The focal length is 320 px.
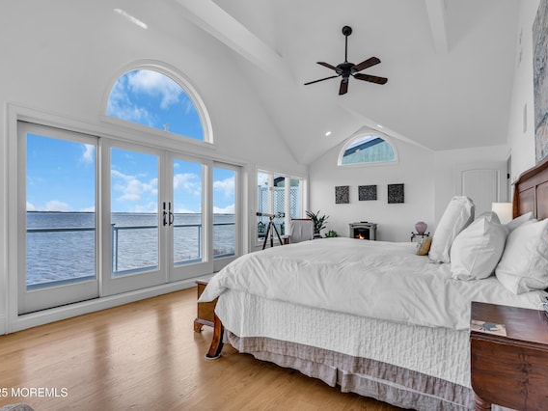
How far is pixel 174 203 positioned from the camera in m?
4.46

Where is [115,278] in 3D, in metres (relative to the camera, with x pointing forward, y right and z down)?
(3.74, -1.84, 0.85)

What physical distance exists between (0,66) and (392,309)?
362cm

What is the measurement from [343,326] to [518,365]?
998 mm

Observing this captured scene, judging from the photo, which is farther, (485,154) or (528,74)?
(485,154)

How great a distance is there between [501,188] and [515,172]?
178 centimetres

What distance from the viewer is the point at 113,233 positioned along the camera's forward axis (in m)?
3.76

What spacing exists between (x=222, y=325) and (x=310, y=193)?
582 cm

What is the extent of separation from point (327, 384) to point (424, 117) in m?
4.73

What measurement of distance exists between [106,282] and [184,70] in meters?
2.95

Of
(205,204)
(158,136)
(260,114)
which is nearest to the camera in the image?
(158,136)

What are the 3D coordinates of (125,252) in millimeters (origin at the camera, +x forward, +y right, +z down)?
(3899, -1795, 568)

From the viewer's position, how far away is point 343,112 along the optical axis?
6.16 meters

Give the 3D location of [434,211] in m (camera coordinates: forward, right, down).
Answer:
(6.10, 3.13, 0.12)

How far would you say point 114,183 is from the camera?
3.79m

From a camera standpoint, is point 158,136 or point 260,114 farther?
point 260,114

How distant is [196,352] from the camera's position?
2418 millimetres

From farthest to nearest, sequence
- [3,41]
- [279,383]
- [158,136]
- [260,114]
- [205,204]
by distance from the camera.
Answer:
[260,114] > [205,204] > [158,136] > [3,41] > [279,383]

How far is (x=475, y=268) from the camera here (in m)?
1.55

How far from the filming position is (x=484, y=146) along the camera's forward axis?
18.2 feet

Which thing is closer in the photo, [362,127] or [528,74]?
[528,74]

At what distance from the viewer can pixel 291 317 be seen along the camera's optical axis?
6.62 feet

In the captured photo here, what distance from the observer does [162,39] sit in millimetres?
4147
